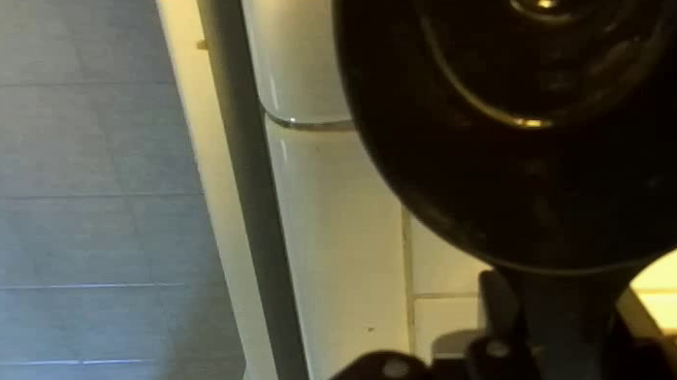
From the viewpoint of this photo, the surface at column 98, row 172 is 135.9 cm away.
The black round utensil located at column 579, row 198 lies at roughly 15.1 cm from the camera.
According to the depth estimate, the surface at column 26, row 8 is 119.0 cm from the camera.
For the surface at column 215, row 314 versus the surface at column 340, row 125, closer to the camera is the surface at column 340, row 125.
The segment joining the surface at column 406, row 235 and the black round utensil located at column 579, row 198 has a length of 8.2 cm.
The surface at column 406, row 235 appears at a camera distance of 22.5 cm.
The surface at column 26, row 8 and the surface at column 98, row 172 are 30.4 cm apart.
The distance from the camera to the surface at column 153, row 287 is 151.6 cm.
